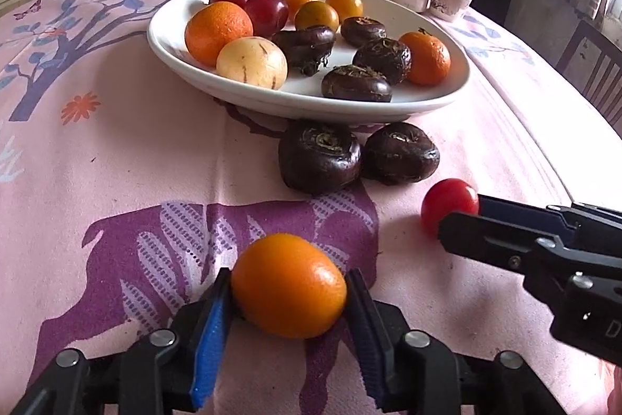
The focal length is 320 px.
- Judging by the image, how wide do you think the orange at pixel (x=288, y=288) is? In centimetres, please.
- 3.9 cm
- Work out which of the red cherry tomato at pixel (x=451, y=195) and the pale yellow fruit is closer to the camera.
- The red cherry tomato
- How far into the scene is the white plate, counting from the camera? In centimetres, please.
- 14.6 cm
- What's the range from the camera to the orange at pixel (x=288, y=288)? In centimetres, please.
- 9.8 cm
